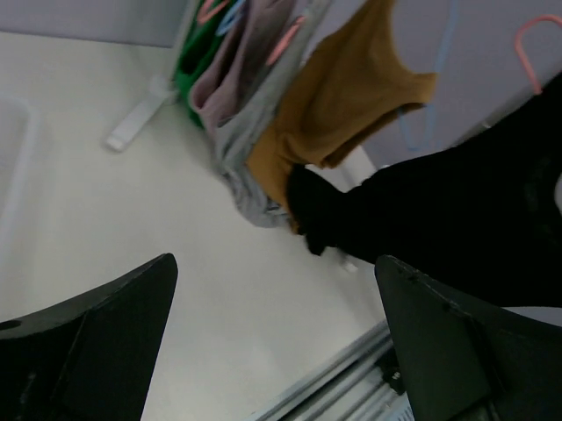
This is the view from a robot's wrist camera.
Q1. Still short of the black garment at <467, 212> after the jaws advance 30 centimeters straight ahead?
a: Yes b: No
A1. b

Q2. Which side would I find the black garment at <467, 212> on relative to my fingers, left or right?
a: left b: right
A2. b

